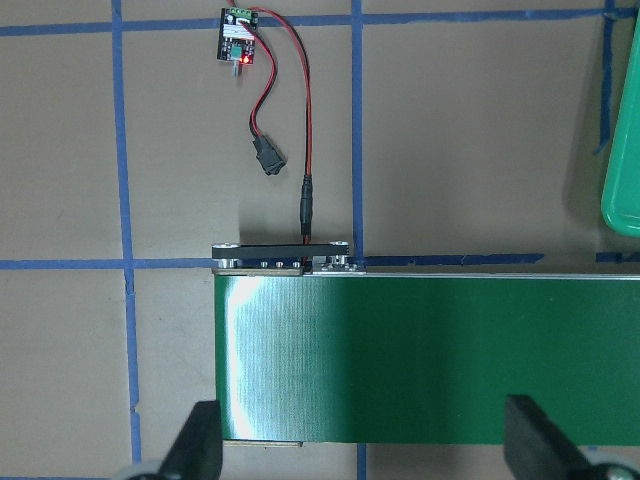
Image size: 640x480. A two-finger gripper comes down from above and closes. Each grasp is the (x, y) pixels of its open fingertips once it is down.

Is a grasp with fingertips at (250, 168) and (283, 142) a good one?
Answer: Yes

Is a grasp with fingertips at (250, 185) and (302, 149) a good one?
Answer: Yes

